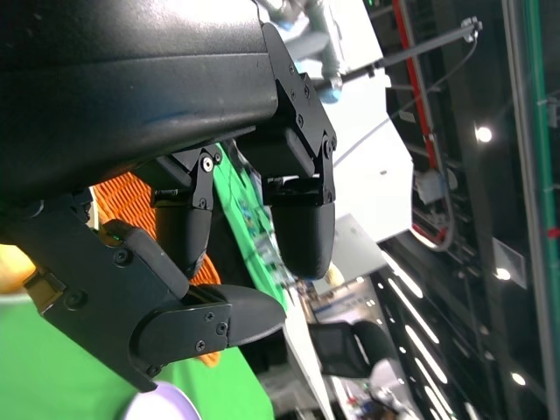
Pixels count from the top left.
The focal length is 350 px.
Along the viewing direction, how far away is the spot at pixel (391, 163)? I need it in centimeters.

around 194.5 cm

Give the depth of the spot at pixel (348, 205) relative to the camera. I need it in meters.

around 2.074 m

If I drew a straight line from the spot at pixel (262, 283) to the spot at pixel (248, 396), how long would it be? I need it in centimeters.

around 41.0 cm

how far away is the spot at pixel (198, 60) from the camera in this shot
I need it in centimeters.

around 7.0 cm

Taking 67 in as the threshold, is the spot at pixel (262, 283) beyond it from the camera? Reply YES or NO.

NO

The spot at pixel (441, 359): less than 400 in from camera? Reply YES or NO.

YES

